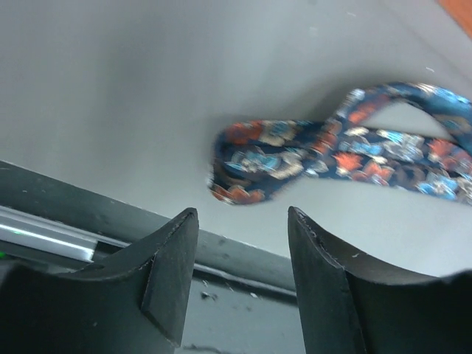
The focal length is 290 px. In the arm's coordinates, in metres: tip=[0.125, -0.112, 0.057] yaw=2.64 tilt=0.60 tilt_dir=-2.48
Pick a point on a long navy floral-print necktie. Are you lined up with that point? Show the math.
Long navy floral-print necktie: at (261, 155)
Going straight down, the gripper lands at: (225, 186)
Error right in the picture ≈ 0.025 m
Error up in the picture ≈ 0.019 m
Picture right, in the arm's axes = (cos(yaw), sin(yaw)) = (cos(2.64), sin(2.64)) = (-0.877, 0.481)
Picture up, in the arm's axes = (-sin(yaw), cos(yaw)) = (-0.481, -0.877)
Move = error right × picture right + error up × picture up = 0.025 × (-0.877, 0.481) + 0.019 × (-0.481, -0.877) = (-0.031, -0.005) m
Target = tip + move = (0.125, -0.112) + (-0.031, -0.005) = (0.094, -0.117) m
Distance to move = √((-0.031)² + (-0.005)²) = 0.031 m
Lined up (within 0.02 m)? 0.031 ≥ 0.02, so no
